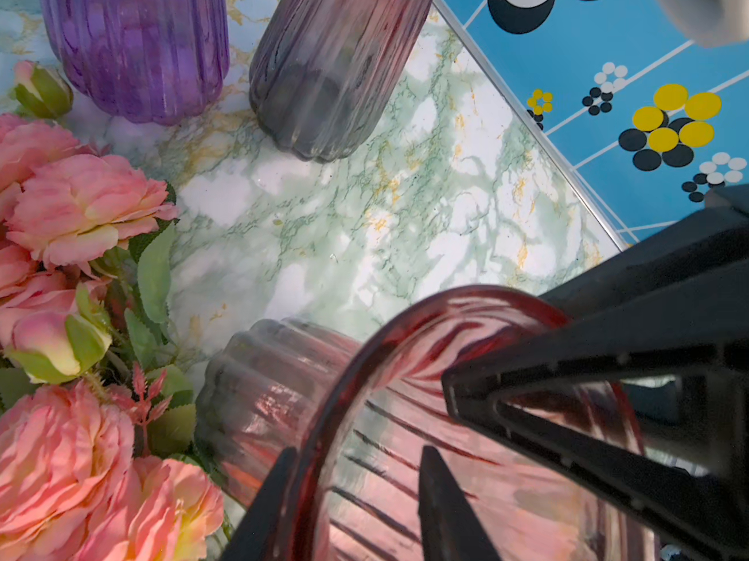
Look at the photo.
The z-distance from the camera to the grey vase at (336, 57) is 9 inches.
Getting the TCP in line with the grey vase at (336, 57) takes 0 inches to the left and 3 inches up.
For the fingers to line up with the purple vase at (132, 22), the hand should shift 5 inches to the left.
Moving straight along its axis, the tool tip reaches the level of the purple vase at (132, 22) after 7 inches.
